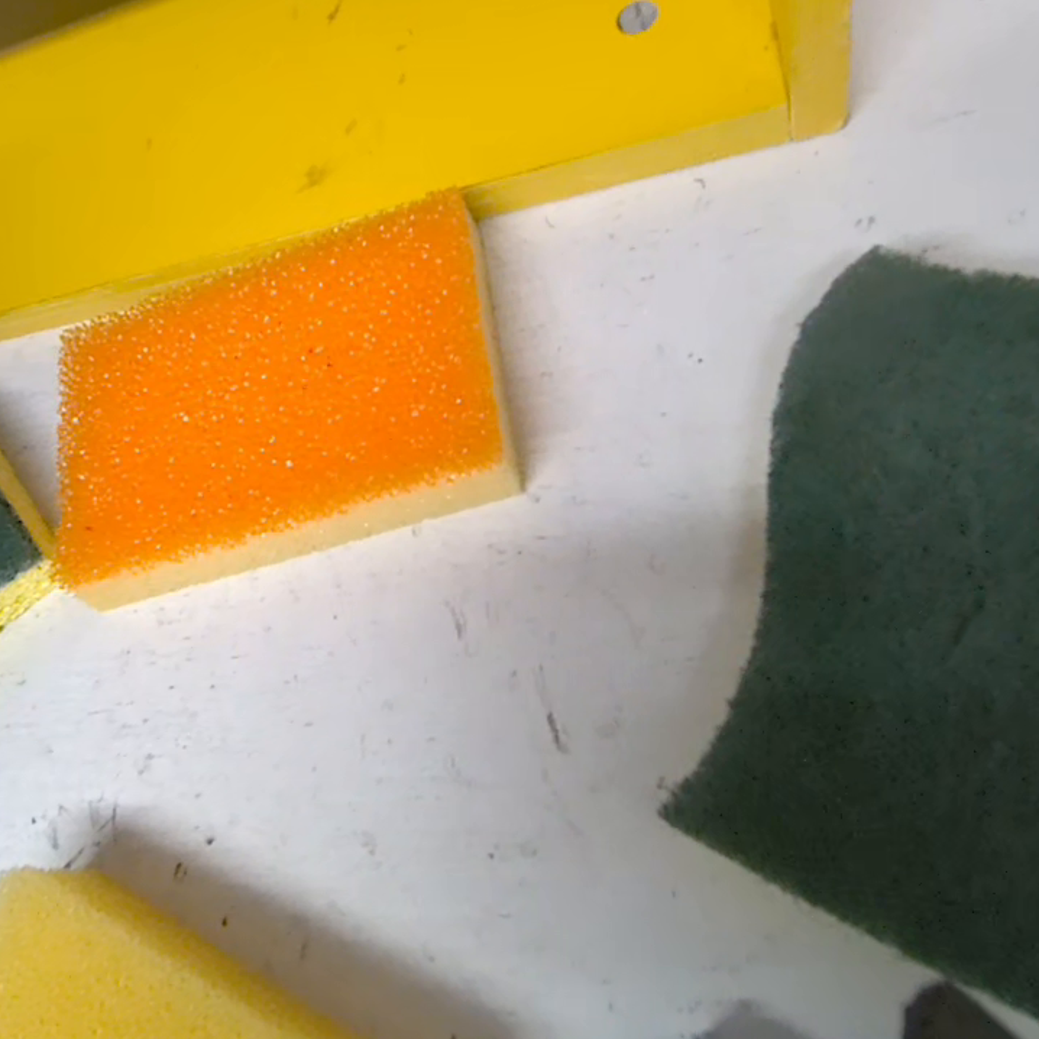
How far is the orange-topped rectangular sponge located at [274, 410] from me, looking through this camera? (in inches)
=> 9in
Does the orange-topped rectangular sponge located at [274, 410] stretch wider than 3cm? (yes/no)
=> Yes
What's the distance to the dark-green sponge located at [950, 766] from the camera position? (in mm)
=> 154mm
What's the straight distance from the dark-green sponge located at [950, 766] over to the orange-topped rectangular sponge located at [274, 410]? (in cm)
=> 15cm
